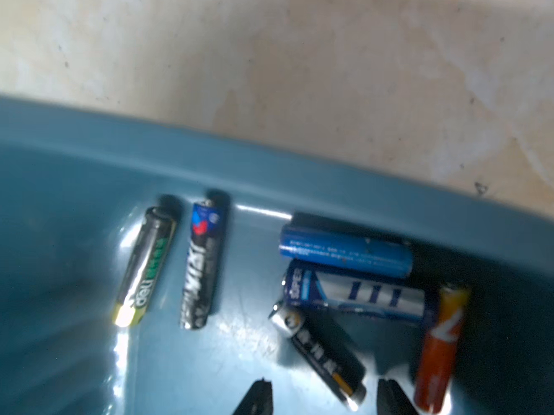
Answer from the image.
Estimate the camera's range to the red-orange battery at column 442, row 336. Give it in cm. That's 9.0 cm.
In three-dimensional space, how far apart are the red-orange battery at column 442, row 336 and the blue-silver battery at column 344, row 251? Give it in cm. It comes to 4.1 cm.
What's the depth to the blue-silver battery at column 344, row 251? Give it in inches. 3.4 in or so.
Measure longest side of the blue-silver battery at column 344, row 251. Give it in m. It measures roughly 0.041 m.
